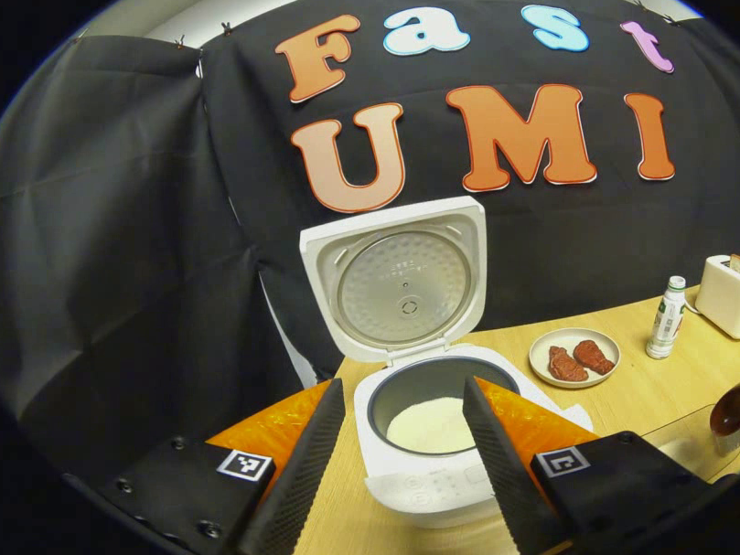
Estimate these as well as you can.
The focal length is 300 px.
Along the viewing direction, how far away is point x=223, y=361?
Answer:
29.2 inches
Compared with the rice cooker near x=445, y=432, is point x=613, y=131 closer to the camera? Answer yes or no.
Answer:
No
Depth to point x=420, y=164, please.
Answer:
26.2 inches
